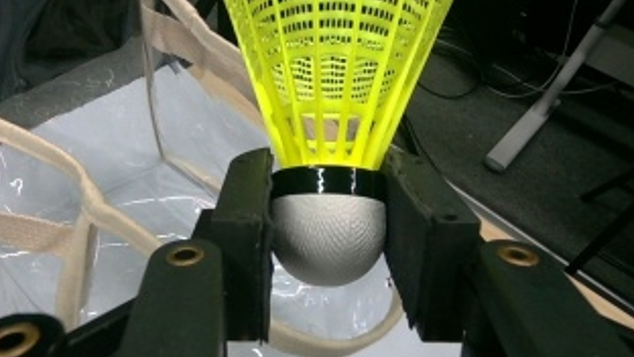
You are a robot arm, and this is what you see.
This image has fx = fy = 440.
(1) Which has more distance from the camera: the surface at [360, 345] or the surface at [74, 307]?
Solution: the surface at [74, 307]
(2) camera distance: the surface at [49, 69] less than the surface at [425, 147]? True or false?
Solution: true
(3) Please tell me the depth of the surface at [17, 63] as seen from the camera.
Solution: 0.290 metres
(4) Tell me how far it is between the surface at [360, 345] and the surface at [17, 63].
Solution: 0.296 metres
